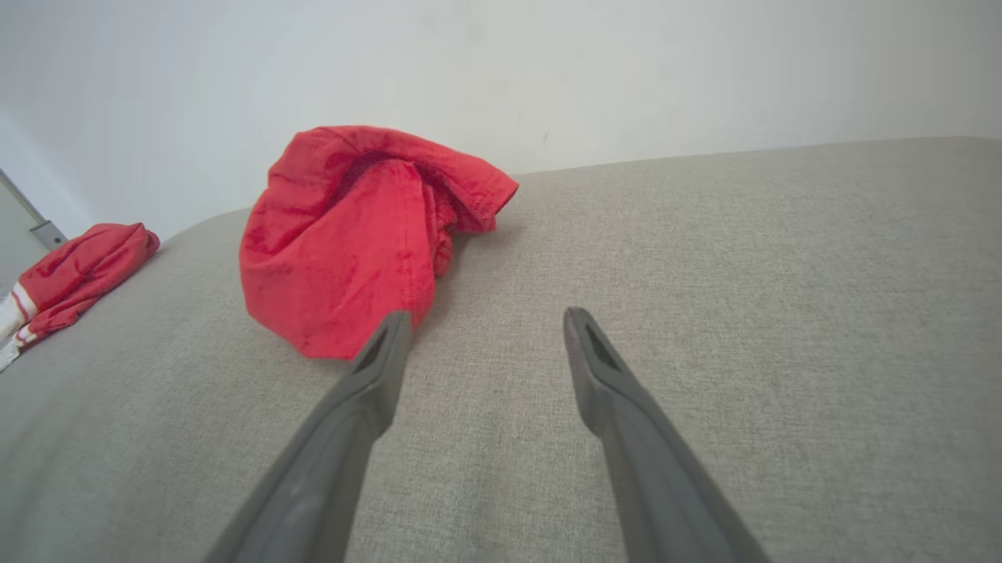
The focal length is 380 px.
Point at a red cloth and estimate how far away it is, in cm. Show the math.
Pixel: (370, 196)
Edge pixels: (279, 334), (426, 140)
Size in pixels = √((426 - 279)² + (334 - 140)²) = 243 px
Actual size ≈ 15.4 cm
Distance = focal length × actual size / size in pixels = 380 × 15.4 / 243 = 24.1 cm
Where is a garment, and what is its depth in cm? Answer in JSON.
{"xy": [81, 270], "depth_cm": 41.1}
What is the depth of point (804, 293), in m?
0.203
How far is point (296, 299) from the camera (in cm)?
22.5
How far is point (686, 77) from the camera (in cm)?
48.4
